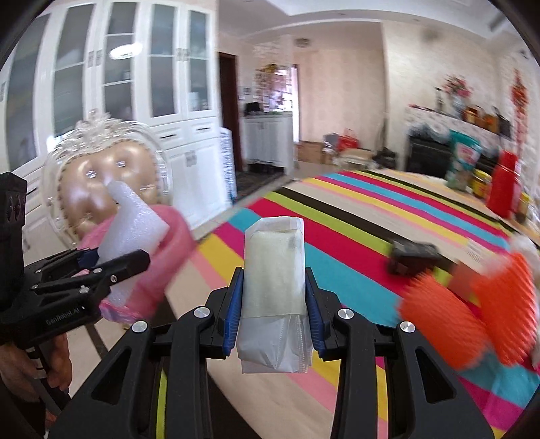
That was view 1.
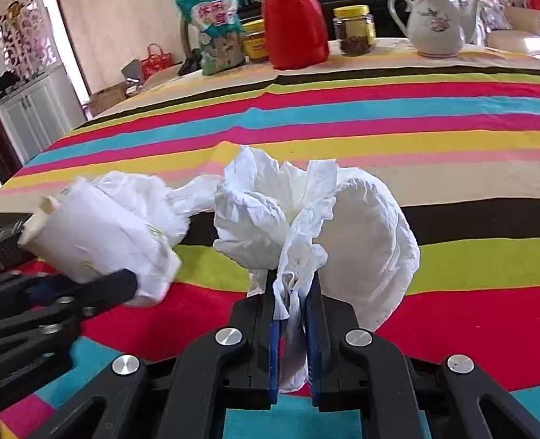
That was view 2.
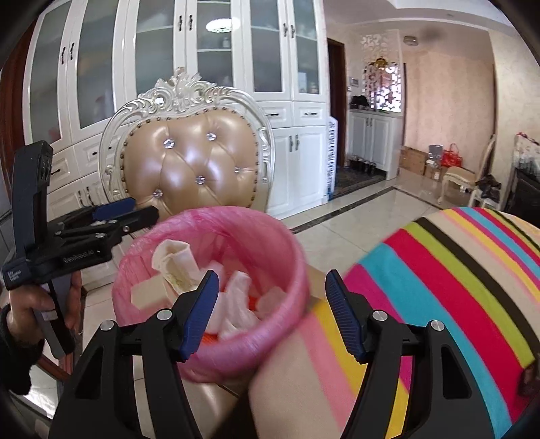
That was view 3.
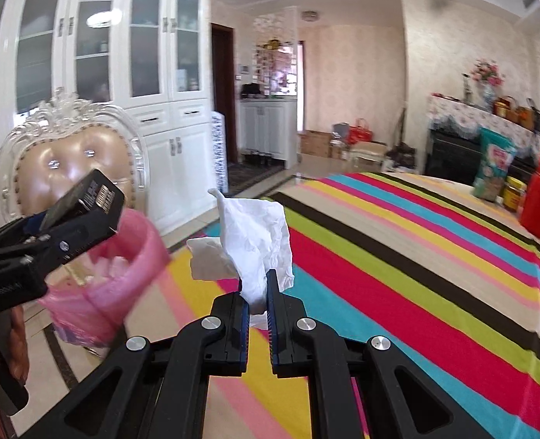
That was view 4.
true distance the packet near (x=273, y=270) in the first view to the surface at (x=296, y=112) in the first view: 443.6 centimeters.
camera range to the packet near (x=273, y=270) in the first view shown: 10.9 centimeters.
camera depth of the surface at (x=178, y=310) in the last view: 24.7 centimeters.
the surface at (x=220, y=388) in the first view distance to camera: 14.1 centimeters.
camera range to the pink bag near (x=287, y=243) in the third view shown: 25.4 centimeters.
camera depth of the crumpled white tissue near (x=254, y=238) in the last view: 12.0 centimeters.
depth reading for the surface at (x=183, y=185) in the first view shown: 162.8 centimeters.
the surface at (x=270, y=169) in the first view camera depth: 331.7 centimeters.
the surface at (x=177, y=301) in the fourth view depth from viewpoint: 25.8 centimeters.
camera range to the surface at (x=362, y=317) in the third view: 7.5 centimeters.
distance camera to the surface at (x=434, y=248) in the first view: 24.7 centimeters.
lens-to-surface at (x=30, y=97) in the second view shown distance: 242.6 centimeters.
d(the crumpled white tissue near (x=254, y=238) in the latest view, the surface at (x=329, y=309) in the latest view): 18.0 centimeters.
